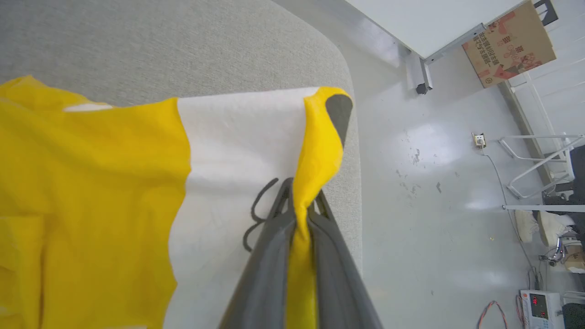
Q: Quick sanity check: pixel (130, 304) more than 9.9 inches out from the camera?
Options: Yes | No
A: No
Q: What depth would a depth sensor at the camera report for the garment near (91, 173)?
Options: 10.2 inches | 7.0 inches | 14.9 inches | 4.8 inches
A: 4.8 inches
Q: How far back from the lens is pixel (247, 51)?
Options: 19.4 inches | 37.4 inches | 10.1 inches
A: 10.1 inches
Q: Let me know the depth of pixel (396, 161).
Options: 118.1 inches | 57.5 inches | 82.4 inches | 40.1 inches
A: 40.1 inches
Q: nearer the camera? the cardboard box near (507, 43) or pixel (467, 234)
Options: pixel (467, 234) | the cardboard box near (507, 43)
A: pixel (467, 234)
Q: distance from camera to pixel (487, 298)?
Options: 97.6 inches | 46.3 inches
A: 46.3 inches
